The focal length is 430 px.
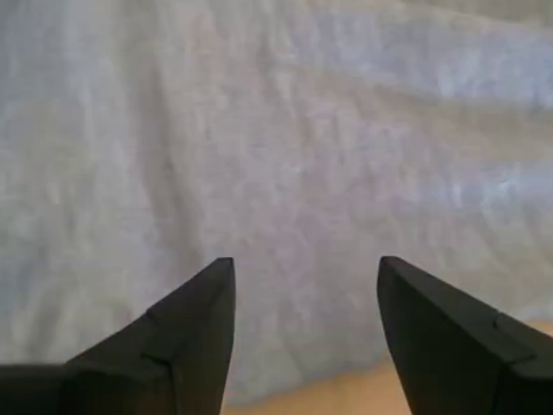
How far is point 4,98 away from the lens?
0.494 ft

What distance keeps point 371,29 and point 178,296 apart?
0.13 metres

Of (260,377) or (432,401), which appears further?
(260,377)

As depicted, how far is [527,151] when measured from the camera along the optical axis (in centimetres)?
15.5

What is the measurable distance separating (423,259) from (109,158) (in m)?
0.12

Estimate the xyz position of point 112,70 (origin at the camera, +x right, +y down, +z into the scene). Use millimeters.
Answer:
(-60, -50, 155)

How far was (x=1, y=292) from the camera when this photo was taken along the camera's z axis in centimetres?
13.9

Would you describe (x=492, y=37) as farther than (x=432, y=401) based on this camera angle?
Yes

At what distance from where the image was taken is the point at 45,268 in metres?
0.14

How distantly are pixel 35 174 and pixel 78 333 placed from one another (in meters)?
0.06

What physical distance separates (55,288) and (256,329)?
6.9 cm

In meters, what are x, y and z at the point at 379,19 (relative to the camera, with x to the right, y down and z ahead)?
(0.039, -0.071, 0.163)

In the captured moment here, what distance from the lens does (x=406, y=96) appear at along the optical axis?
157mm

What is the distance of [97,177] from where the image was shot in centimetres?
14.8

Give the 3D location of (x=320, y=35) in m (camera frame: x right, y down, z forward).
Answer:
(0.016, -0.064, 0.161)

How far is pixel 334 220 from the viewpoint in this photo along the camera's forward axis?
0.488 feet

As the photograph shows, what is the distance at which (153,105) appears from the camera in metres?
0.15

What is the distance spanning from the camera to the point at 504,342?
63mm

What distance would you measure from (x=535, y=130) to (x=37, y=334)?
0.612 feet

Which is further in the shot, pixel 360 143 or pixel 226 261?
pixel 360 143

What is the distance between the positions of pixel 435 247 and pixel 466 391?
85mm
